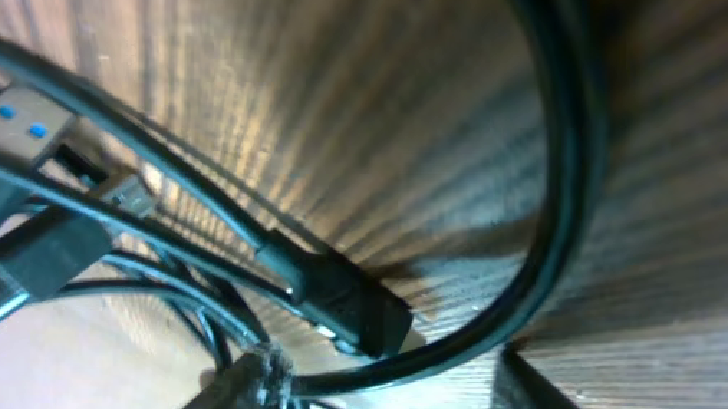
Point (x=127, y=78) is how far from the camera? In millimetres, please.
Looks like 75 millimetres.
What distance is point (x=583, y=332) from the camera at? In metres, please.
That's 0.073 metres.
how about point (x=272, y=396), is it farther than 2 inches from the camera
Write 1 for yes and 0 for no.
1
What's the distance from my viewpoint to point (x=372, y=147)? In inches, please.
Point (x=372, y=147) sits about 2.4 inches away.
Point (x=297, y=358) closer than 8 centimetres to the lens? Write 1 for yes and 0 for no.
0
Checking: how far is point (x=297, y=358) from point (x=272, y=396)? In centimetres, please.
11.4 centimetres or so.
